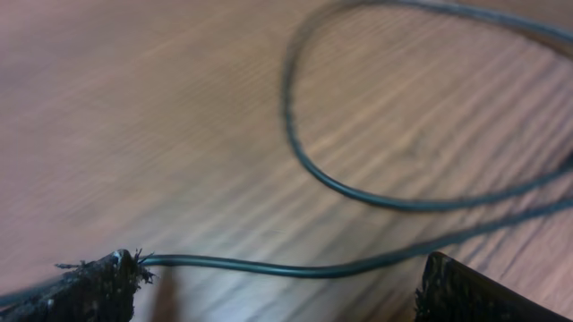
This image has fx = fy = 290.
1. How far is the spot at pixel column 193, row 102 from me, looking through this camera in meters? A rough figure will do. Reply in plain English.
I'd estimate 0.16 meters.
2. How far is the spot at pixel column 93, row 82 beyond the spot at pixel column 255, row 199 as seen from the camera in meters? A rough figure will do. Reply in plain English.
Just about 0.04 meters.
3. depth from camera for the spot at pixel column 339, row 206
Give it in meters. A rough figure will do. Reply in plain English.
Depth: 0.13 meters.
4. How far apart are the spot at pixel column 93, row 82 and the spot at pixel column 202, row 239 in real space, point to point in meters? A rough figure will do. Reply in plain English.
Best guess: 0.12 meters.
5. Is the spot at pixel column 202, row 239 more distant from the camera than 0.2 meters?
nope
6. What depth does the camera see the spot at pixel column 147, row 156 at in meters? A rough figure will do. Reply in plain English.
That's 0.14 meters.
